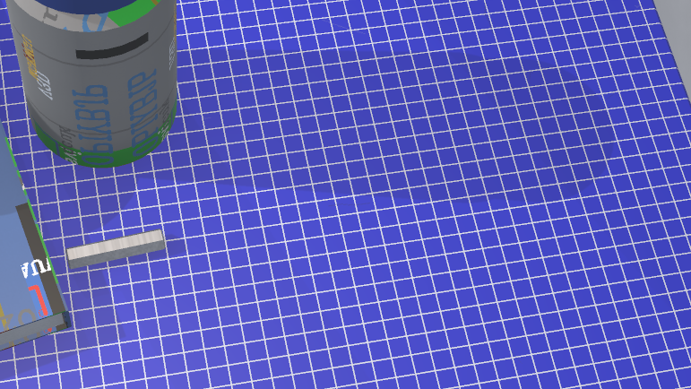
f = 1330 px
[request] Camera distance of the spot at pixel (326,374)? I need it in mm. Digits only.
[reply] 529
[request] Can you tell how far the spot at pixel (193,67) is from the camera? I need it in mm. Digits only.
[reply] 583
[request] How far from the camera would you say the spot at pixel (70,265) is? I need it in mm. Digits only.
[reply] 531
[request] How far away from the viewer does the spot at pixel (577,236) sit? I need it in mm. Digits only.
[reply] 568
[request] Range to the spot at pixel (279,358)? I need it in mm. Digits only.
[reply] 529
[request] Tell me the distance from the viewpoint to the spot at pixel (233,14). I need it in mm. Digits only.
[reply] 597
[request] Depth estimate for the spot at pixel (550,86), please. I need it in mm. Digits only.
[reply] 600
